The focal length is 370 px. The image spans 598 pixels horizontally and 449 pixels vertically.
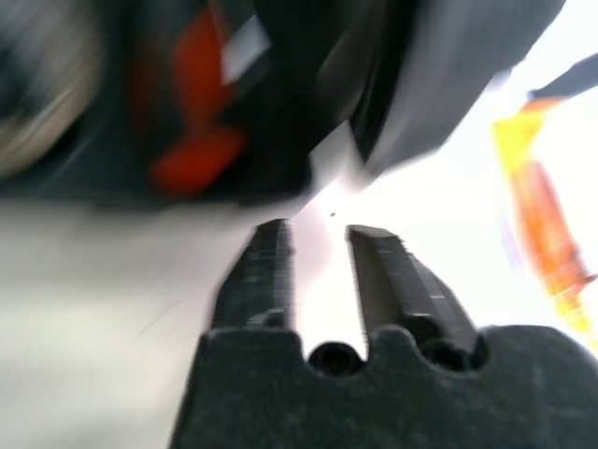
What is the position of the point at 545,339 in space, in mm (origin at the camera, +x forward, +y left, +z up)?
(60, -41, -19)

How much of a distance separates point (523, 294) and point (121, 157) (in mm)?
252

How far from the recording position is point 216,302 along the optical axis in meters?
0.071

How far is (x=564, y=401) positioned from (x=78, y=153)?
113 millimetres

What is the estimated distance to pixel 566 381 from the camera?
0.053 metres

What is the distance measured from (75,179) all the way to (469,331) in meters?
0.098

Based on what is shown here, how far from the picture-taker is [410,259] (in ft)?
0.267

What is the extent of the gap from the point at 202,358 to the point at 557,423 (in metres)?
0.051

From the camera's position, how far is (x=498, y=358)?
0.189 ft

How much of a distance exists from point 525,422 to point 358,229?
6.3 centimetres

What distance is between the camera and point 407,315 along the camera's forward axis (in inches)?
2.69

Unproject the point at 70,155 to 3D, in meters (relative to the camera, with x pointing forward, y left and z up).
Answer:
(0.094, 0.058, 0.017)

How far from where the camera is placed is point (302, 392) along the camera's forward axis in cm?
5.4

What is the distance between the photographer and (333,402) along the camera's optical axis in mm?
53

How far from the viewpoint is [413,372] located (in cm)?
5.6

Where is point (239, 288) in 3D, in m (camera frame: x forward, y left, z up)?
(0.073, 0.011, -0.013)

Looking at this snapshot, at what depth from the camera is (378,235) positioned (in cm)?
9.3
